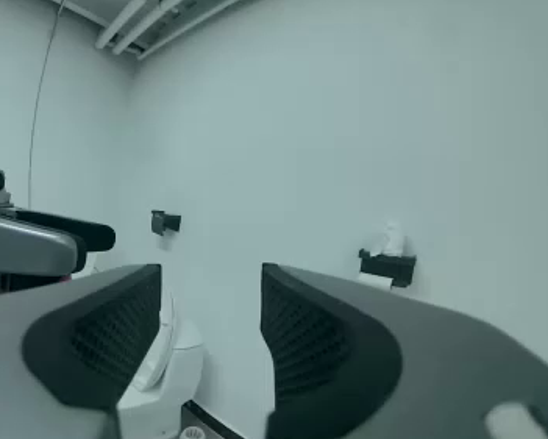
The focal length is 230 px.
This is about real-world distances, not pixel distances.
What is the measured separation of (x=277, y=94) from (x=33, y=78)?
2.116 m

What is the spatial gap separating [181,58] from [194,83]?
15.32 inches

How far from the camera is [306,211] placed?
0.976 m

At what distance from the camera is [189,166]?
1.346 meters

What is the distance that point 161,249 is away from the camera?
1.437 metres

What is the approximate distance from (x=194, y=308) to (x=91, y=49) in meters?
2.524

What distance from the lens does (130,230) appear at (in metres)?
1.666

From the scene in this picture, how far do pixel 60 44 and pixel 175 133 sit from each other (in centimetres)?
159.7

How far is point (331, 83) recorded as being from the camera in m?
0.916

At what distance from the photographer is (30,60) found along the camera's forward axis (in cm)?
100.4

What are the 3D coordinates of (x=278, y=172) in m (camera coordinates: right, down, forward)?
(0.025, -0.203, 1.044)

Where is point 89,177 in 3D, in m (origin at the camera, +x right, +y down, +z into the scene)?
(-1.687, -0.314, 1.736)

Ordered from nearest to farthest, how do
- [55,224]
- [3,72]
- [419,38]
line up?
[55,224], [419,38], [3,72]

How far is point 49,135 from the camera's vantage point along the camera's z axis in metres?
1.345

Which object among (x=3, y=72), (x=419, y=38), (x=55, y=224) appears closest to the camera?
(x=55, y=224)

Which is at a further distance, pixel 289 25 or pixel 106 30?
pixel 106 30

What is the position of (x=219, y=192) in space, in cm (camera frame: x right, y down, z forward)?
(-28.1, -13.3, 121.0)

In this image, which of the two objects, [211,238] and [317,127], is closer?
[317,127]

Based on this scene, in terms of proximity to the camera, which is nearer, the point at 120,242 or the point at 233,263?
the point at 233,263

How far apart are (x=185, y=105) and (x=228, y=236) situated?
0.980 meters

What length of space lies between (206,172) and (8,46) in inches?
84.44

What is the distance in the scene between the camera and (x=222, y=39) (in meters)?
1.256

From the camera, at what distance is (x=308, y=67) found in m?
0.967
